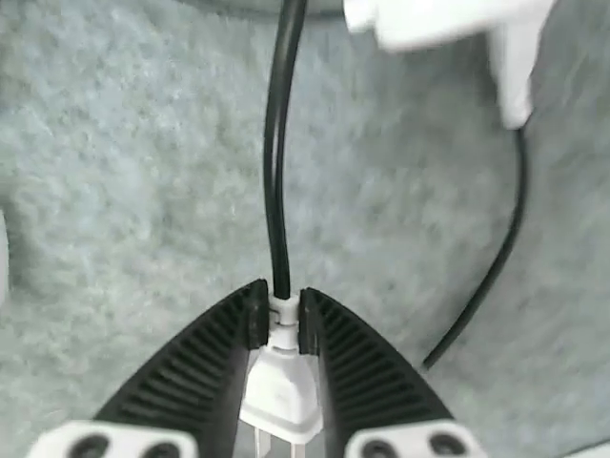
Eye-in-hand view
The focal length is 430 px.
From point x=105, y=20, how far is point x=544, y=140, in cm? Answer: 16.4cm
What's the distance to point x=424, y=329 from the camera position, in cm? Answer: 20.5cm
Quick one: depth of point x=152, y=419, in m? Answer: 0.079m
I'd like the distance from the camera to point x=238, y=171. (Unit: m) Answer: 0.172m
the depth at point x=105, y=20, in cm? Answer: 14.9cm
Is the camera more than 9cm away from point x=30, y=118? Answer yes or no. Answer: yes
